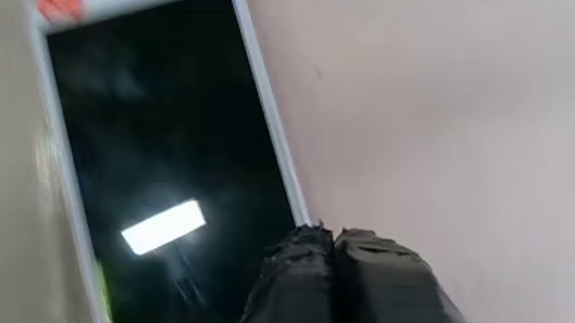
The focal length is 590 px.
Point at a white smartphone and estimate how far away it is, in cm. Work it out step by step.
Pixel: (181, 187)
Endpoints: (68, 215), (291, 163)
Apparent size = sqrt((291 - 68)^2 + (215 - 163)^2) = 229 px
True size: about 6.1 cm
Depth = focal length * true size / apparent size = 590 * 6.1 / 229 = 15.7 cm
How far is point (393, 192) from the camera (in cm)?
16.8
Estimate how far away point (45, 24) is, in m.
0.161
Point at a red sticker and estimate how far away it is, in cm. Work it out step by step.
Pixel: (58, 5)
Endpoints: (38, 6), (82, 6)
Apparent size = 82 - 38 = 44 px
True size: about 1.3 cm
Depth = focal length * true size / apparent size = 590 * 1.3 / 44 = 17.4 cm
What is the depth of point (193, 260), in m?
0.155
